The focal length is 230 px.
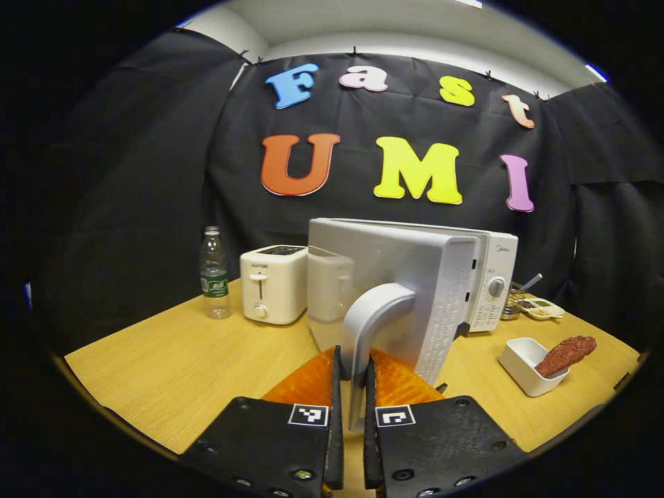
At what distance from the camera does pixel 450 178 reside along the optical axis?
0.715 metres

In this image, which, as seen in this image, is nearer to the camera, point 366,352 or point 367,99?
point 366,352

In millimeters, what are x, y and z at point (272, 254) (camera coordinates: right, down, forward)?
(-128, 12, 460)

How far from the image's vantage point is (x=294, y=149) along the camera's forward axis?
76.6cm

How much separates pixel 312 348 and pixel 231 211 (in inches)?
25.77

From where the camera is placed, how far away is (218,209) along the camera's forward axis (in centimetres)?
78.1

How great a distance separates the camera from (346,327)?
11.5cm

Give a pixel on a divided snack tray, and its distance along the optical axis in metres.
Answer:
(540, 308), 0.408 metres

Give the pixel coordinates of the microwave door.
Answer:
[395, 283]

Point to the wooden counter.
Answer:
[173, 366]

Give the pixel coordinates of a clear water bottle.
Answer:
(214,273)

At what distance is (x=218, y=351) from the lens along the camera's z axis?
0.986 ft

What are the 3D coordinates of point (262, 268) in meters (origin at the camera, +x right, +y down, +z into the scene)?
(-0.133, 0.042, 0.404)

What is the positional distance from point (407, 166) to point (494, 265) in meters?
0.561

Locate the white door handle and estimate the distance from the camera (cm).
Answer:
[371,325], 10.6 cm

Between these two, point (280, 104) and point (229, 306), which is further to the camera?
point (280, 104)

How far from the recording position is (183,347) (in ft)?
0.937

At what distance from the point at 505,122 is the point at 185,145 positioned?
1.385m

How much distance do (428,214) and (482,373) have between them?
25.04 inches

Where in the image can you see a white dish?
(527, 363)

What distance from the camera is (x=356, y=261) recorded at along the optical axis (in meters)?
0.175

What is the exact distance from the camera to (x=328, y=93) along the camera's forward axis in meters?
0.749
